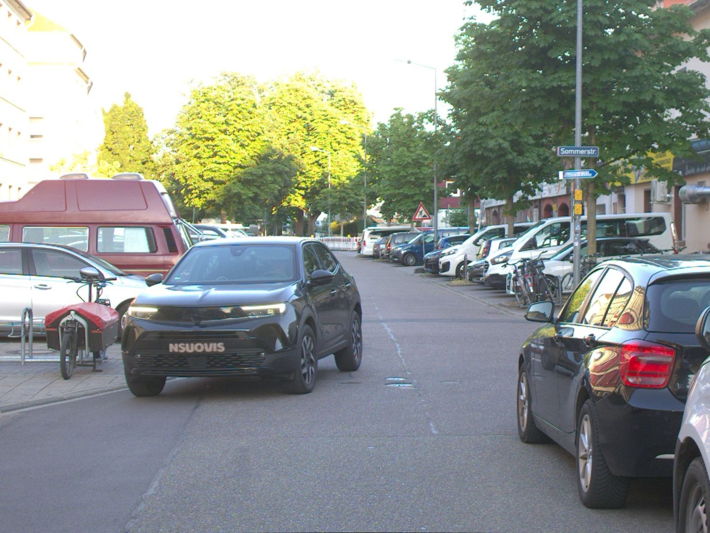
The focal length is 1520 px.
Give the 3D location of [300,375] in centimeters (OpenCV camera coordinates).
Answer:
(-52, 103, 1441)

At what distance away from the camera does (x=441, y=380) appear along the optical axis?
16.2 m

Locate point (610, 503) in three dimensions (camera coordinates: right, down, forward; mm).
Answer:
(1395, 1279, 8288)

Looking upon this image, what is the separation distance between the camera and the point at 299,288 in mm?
14914

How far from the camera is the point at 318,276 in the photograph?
1555cm

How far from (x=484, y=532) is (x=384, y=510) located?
0.85 meters

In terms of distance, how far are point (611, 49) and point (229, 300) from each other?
1990 centimetres

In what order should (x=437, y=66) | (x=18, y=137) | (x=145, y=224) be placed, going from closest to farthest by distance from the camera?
(x=145, y=224) → (x=437, y=66) → (x=18, y=137)

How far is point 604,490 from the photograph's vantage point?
8307 mm

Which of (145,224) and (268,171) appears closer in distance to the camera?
(145,224)

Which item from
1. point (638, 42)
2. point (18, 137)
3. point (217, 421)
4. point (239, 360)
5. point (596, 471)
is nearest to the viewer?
point (596, 471)

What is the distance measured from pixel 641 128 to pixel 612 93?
2.34 m

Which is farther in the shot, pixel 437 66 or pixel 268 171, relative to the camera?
pixel 268 171

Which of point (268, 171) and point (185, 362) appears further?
point (268, 171)

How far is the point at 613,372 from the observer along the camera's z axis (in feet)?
26.6

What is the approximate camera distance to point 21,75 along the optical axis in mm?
78924

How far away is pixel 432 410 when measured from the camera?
44.0 ft

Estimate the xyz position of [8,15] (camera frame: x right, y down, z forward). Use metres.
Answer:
(-17.06, -12.26, 74.97)

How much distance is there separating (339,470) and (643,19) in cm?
2474

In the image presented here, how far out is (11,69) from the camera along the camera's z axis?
75.5m

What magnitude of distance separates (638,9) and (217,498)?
2450cm

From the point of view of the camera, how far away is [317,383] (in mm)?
14673

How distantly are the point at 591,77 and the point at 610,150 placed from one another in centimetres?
149
